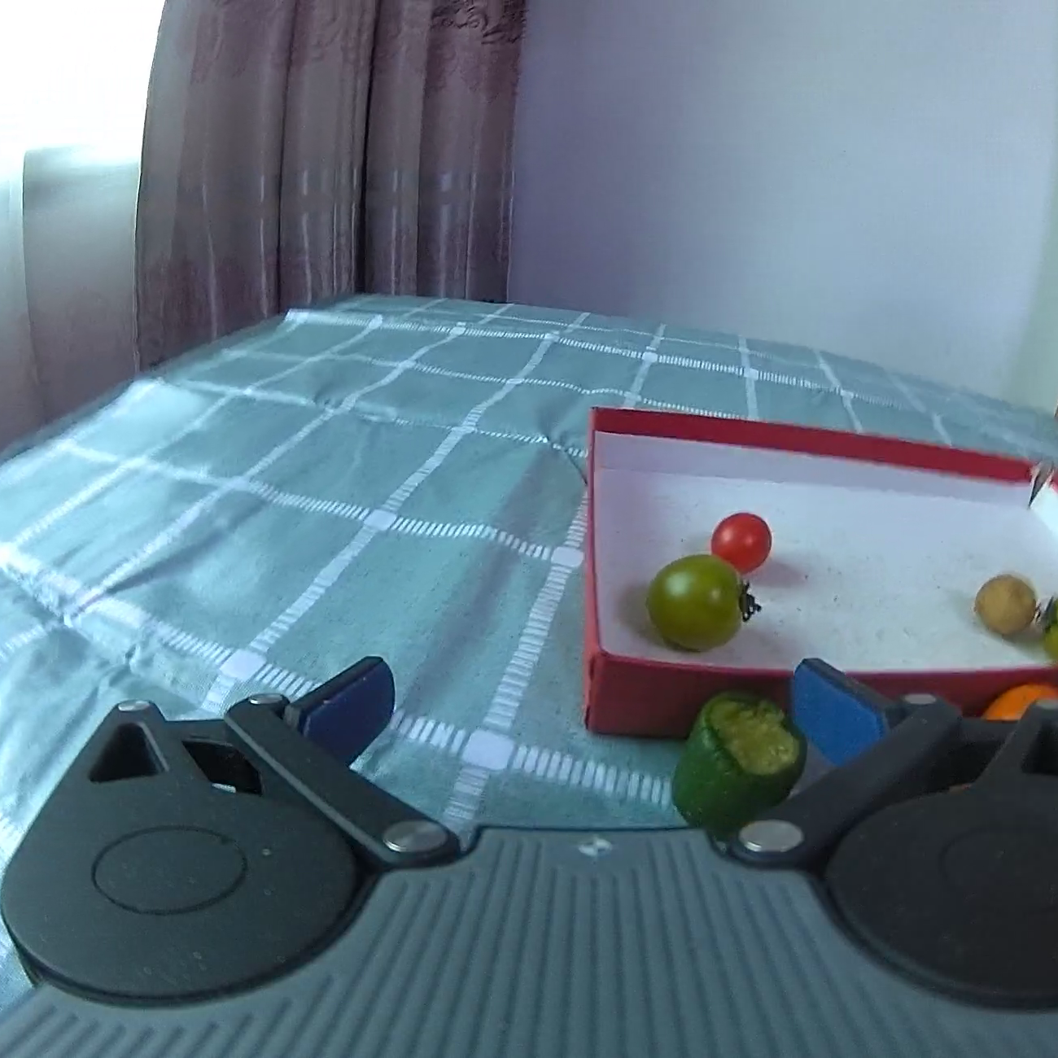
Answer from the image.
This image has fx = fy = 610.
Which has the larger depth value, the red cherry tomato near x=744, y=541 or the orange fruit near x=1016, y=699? The red cherry tomato.
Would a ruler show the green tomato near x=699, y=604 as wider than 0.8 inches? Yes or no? Yes.
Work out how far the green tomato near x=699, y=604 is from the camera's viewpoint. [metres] About 0.204 metres.
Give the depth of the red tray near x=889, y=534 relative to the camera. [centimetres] About 30.4 centimetres.
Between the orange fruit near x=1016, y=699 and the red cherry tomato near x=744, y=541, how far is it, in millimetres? About 129 millimetres.
